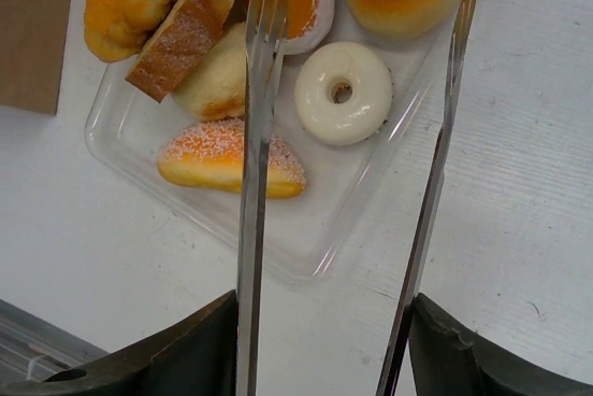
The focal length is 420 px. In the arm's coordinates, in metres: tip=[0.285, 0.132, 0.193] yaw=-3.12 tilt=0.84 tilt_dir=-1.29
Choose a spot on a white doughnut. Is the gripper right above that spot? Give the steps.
White doughnut: pixel (340, 66)
Where the gripper would land: (400, 254)
Offset right in the image ≈ -0.036 m
Offset up in the image ≈ 0.129 m
Image right, in the arm's axes = (cos(yaw), sin(yaw)) = (cos(-3.12), sin(-3.12)) = (-1.000, -0.022)
Image up, in the arm's axes = (-sin(yaw), cos(yaw)) = (0.022, -1.000)
Move = offset right × image right + offset up × image up = -0.036 × (-1.000, -0.022) + 0.129 × (0.022, -1.000) = (0.039, -0.128) m
Target = tip + move = (0.285, 0.132) + (0.039, -0.128) = (0.324, 0.004) m
Length of the move = √(0.039² + (-0.128)²) = 0.134 m
Lined up (within 0.02 m)? 0.134 ≥ 0.02, so no
